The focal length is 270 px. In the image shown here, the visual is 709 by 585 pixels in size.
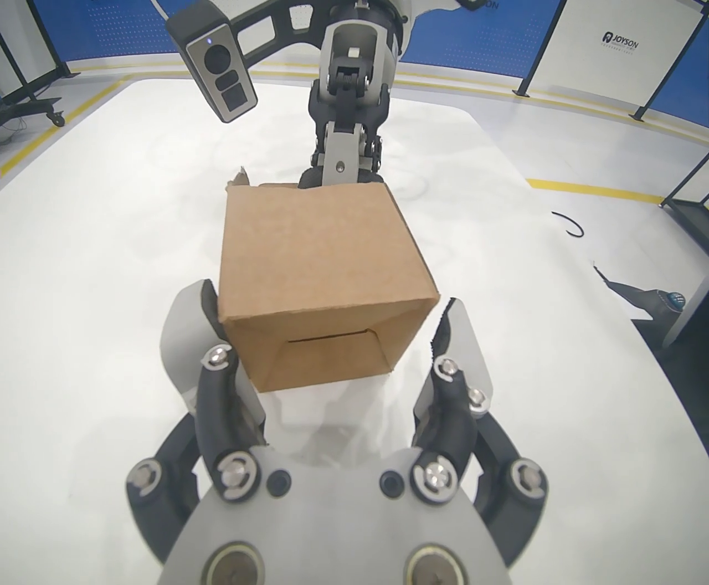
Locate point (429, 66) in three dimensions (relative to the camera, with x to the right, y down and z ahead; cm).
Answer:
(85.1, -217.9, 238.1)

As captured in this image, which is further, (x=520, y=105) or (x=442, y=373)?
(x=520, y=105)

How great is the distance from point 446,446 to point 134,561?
142mm

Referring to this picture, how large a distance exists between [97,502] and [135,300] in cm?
11.8

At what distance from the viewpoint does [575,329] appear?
20.0 centimetres

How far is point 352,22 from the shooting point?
14.9cm

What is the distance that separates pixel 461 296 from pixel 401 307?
134mm

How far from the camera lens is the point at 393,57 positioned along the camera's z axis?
0.172 m

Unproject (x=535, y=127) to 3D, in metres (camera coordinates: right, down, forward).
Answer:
(1.580, -1.367, 2.014)

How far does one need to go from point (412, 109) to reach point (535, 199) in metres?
0.267

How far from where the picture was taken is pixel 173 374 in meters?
0.077

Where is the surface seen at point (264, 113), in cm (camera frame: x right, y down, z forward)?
(-10.7, -26.4, 37.1)

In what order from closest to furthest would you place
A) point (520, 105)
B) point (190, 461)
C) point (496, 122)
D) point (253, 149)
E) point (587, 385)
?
1. point (190, 461)
2. point (587, 385)
3. point (253, 149)
4. point (496, 122)
5. point (520, 105)

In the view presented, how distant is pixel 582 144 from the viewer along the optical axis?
1.916m

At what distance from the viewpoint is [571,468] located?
139mm

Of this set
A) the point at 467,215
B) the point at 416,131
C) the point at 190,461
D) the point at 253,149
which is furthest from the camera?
the point at 416,131

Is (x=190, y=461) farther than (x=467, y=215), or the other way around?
(x=467, y=215)

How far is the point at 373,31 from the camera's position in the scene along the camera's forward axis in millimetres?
150

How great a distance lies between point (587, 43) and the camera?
2100 mm

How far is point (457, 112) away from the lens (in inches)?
18.33

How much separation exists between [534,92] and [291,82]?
7.984ft

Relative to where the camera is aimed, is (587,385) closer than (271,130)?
Yes

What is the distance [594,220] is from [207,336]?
6.326 ft
